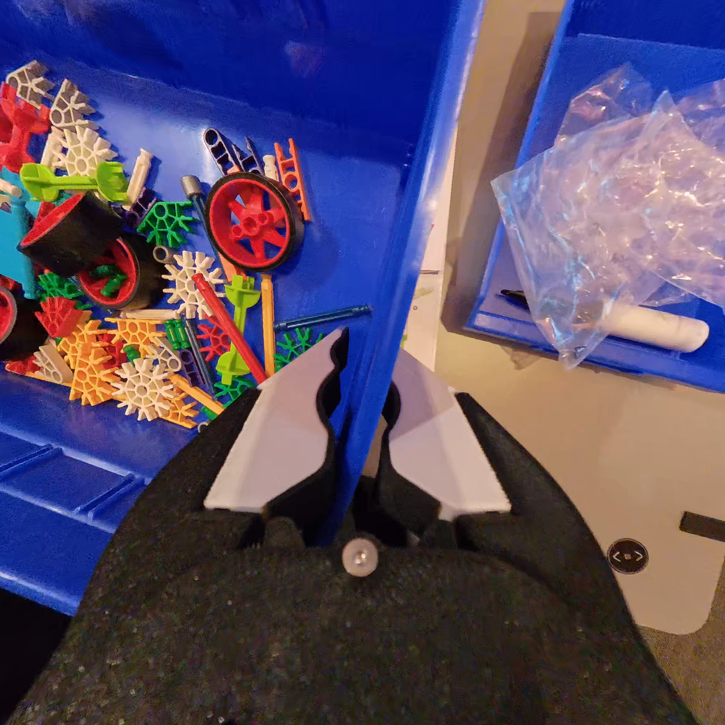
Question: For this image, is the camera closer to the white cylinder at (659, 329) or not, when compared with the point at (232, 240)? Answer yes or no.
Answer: no

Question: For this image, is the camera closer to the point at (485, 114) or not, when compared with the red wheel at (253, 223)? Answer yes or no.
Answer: no

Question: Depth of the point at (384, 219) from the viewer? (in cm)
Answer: Somewhere near 15.3 cm.

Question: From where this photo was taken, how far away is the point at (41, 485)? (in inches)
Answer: Roughly 5.6 in from the viewpoint.

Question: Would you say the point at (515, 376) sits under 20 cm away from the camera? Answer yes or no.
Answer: no

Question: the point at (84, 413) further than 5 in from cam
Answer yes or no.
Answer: yes

